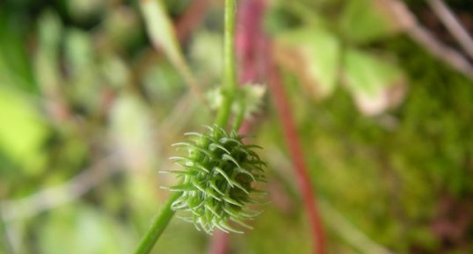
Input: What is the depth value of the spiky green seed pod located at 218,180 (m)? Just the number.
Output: 0.083
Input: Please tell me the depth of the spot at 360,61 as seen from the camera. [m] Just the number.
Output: 0.116
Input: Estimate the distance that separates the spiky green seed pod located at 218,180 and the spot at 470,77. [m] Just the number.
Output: 0.046
